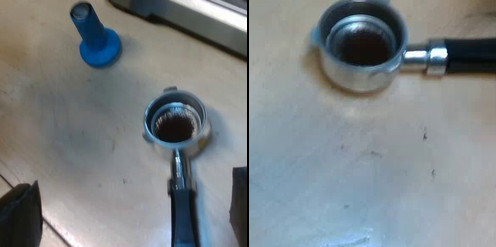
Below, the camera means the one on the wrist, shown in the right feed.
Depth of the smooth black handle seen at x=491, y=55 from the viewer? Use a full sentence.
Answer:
The image puts the smooth black handle seen at x=491, y=55 at a depth of 0.361 metres.
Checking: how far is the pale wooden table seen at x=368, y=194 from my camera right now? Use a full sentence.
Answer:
Measured from the camera, the pale wooden table seen at x=368, y=194 is 0.332 metres away.
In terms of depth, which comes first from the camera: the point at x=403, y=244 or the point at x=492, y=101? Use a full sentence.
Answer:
When the point at x=403, y=244 and the point at x=492, y=101 are compared by distance to the camera, the closer is the point at x=403, y=244.
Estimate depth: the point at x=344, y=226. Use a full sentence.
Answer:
The distance from the camera to the point at x=344, y=226 is 0.321 metres.
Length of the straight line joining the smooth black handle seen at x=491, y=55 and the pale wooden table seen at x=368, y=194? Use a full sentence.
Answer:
In the real scene, the smooth black handle seen at x=491, y=55 and the pale wooden table seen at x=368, y=194 are separated by 0.130 metres, point to point.
